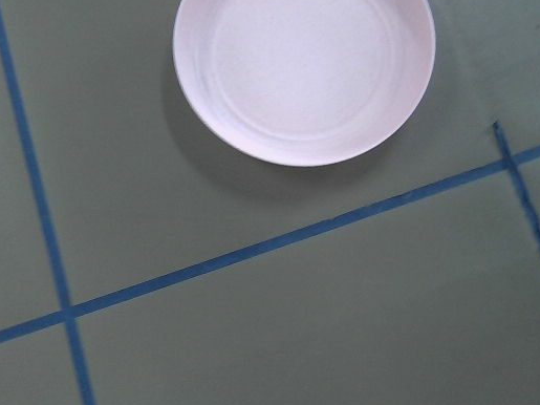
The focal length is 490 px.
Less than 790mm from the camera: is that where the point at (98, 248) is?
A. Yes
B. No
A. Yes
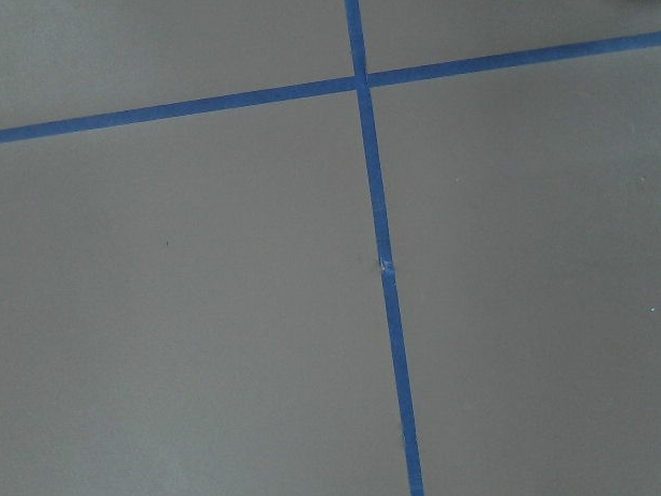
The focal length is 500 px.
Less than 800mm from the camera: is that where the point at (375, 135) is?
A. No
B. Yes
B. Yes
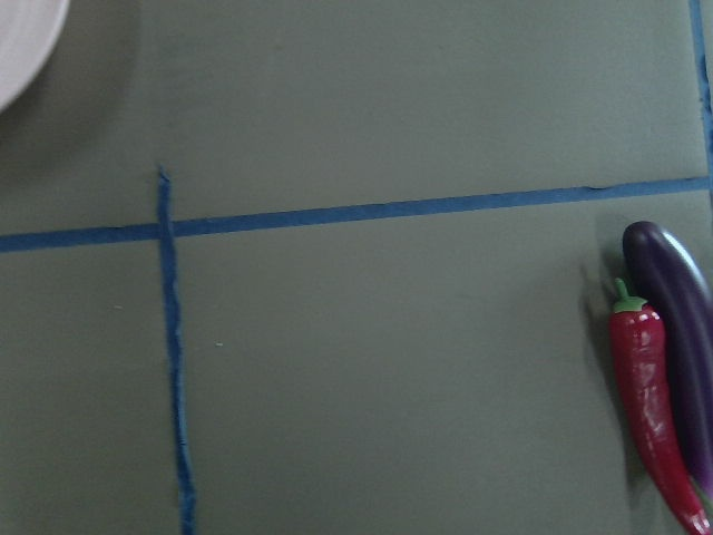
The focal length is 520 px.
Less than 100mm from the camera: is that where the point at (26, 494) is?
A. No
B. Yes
A. No
